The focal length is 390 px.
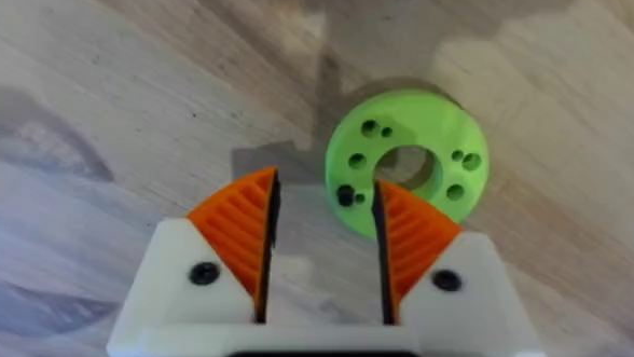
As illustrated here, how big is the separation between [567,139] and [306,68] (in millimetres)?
156

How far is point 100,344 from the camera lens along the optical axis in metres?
0.28

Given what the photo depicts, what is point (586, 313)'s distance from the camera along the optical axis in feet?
0.90

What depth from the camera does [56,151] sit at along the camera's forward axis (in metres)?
0.23

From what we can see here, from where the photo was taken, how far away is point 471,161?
0.709 feet

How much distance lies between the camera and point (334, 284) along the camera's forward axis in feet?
0.87

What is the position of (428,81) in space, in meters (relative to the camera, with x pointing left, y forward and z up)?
(-0.061, 0.214, 0.053)

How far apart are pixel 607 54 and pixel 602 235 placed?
0.12 m

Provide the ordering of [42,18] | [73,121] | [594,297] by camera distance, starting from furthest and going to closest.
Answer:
[594,297]
[73,121]
[42,18]

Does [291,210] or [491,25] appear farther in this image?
[291,210]

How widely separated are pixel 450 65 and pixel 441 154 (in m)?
0.05

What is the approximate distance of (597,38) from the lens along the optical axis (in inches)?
8.10

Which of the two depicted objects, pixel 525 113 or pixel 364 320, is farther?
pixel 364 320

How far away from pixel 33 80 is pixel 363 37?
17.9 cm

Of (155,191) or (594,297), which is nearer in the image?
(155,191)

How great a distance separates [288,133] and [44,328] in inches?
8.91

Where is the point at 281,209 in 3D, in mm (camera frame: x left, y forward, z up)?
(22, 244, -19)

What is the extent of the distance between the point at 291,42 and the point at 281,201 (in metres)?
0.09

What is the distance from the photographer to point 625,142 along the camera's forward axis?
0.23 metres

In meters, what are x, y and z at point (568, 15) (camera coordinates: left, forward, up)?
(-0.129, 0.202, 0.084)

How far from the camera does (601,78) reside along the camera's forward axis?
0.21m

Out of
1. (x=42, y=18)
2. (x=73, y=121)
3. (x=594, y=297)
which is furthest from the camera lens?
(x=594, y=297)

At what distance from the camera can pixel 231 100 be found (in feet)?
0.72
